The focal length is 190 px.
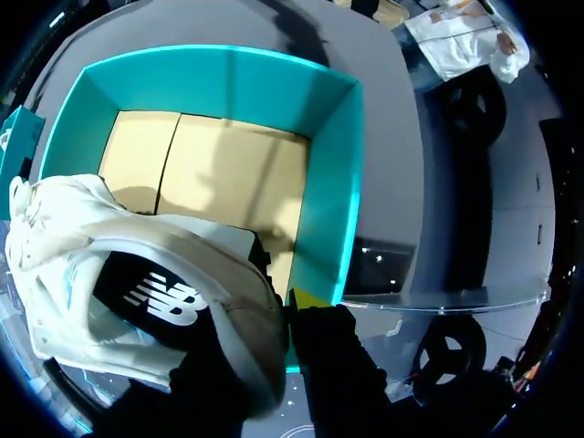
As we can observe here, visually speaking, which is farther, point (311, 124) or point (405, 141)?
point (405, 141)

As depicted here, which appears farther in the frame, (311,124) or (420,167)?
(420,167)

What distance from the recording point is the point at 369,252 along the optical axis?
31.6 centimetres

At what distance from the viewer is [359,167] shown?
15.4 cm

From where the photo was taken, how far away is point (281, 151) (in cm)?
27.8

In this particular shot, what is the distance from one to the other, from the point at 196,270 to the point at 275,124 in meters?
0.250

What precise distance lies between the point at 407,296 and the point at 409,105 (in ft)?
1.524

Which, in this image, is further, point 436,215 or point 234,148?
point 436,215

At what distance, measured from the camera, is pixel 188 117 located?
0.804 ft

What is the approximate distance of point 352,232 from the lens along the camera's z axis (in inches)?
5.96

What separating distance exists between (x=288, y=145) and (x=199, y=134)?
138mm

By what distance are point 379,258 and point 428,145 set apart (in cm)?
32.4

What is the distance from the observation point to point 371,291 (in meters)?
0.318

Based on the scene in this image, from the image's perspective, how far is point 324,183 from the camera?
213 millimetres

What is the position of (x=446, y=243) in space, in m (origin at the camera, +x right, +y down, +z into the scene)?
(0.429, 0.066, 0.379)

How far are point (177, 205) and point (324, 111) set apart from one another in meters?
0.236

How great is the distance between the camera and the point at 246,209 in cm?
26.7

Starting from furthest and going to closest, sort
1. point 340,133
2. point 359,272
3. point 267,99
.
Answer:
point 359,272
point 267,99
point 340,133

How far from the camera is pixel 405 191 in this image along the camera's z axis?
0.337 meters

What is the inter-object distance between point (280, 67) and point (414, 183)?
0.352 metres

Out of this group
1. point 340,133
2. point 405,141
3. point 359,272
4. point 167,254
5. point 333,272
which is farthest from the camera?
point 405,141

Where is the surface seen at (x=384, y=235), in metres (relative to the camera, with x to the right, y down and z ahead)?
(0.183, 0.032, 0.324)

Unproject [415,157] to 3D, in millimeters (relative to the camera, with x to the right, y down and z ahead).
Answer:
(294, -138, 349)
